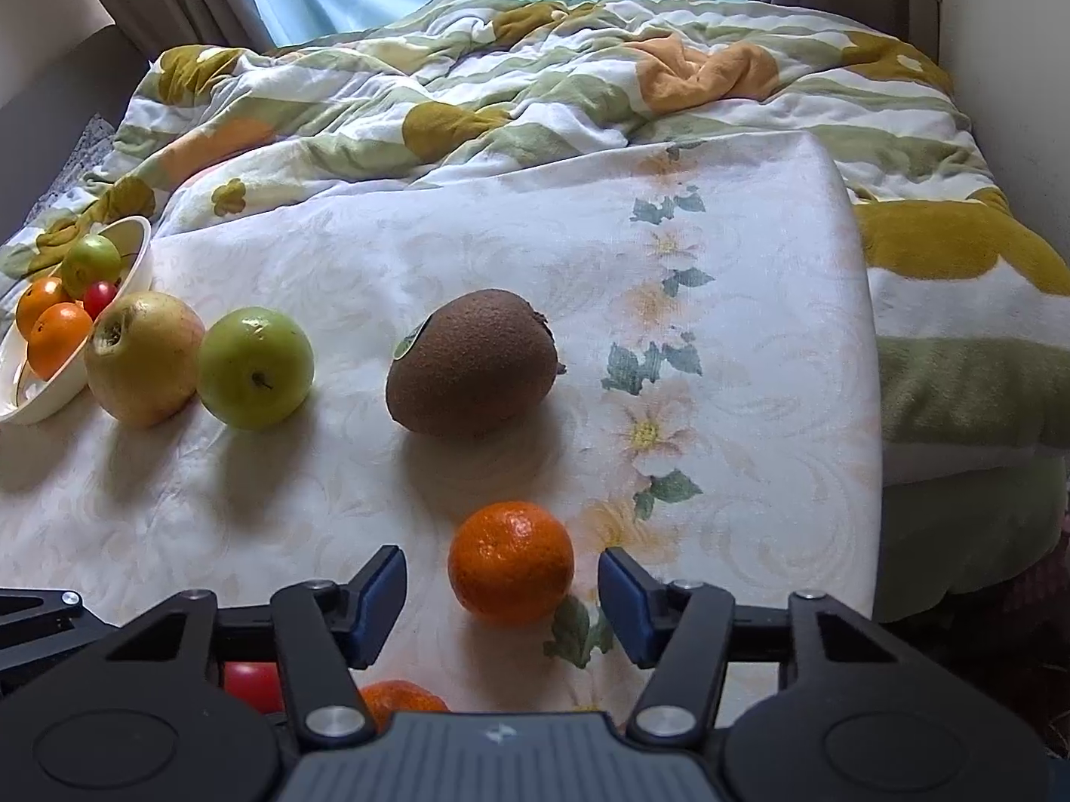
The cloth seen at <708, 429> never gets reached by a sideways scan starting at the image centre if the scan goes which way, left or right?
Answer: left
Suppose the orange seen at <511, 552> stays put and the green fruit seen at <255, 357> is blown away from it. Would the green fruit seen at <255, 357> drift to the right in the photo?
Answer: no
If objects in the photo were listed from top to bottom, which of the orange seen at <511, 552> or the green fruit seen at <255, 357> would come later?
Answer: the orange
From the camera's view, which of the two is not the leftmost: the orange seen at <511, 552> or the green fruit seen at <255, 357>?
Answer: the orange
Which half of the frame is the worse place to drop a tool that must not touch the part of the cloth seen at <708, 429>, right or left?
Answer: right
